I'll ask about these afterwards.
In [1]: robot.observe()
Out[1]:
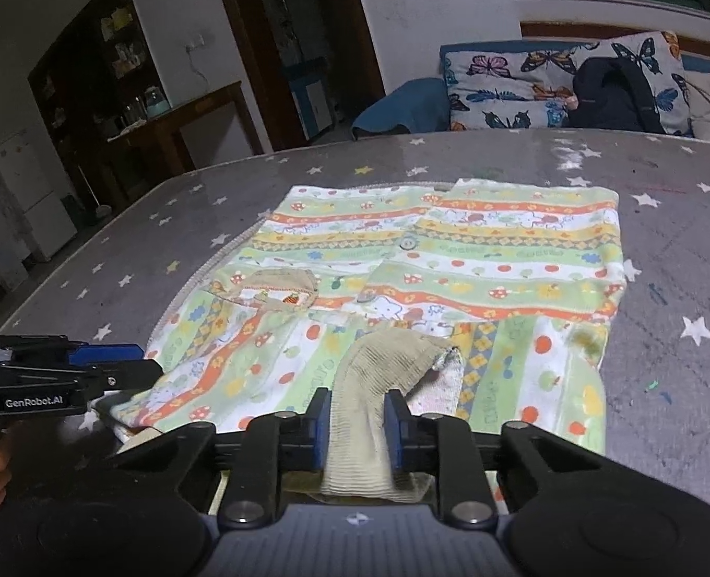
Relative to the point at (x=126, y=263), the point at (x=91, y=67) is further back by 225.2 centimetres.
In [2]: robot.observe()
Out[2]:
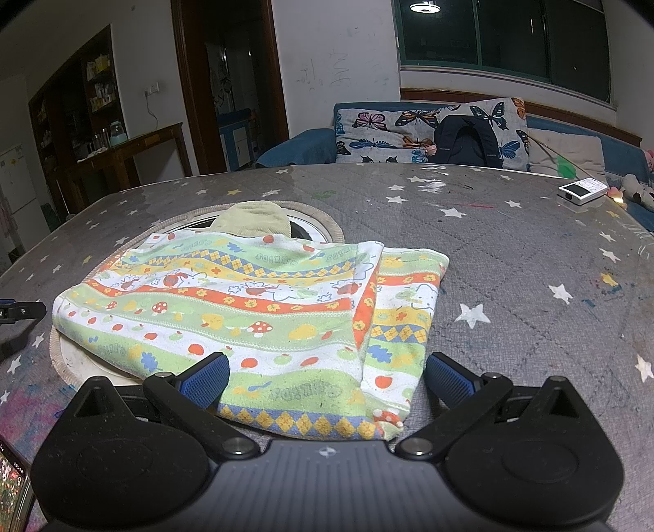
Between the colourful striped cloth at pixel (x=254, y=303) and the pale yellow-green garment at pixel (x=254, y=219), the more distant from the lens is the pale yellow-green garment.
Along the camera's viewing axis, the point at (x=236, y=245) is 24.3 centimetres out.
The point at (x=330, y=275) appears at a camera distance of 21.2 centimetres.
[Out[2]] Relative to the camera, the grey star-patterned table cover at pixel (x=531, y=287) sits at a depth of 19.5 centimetres.
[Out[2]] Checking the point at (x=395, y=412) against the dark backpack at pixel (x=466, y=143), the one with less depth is the point at (x=395, y=412).
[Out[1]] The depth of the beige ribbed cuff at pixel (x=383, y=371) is 14.4 centimetres.
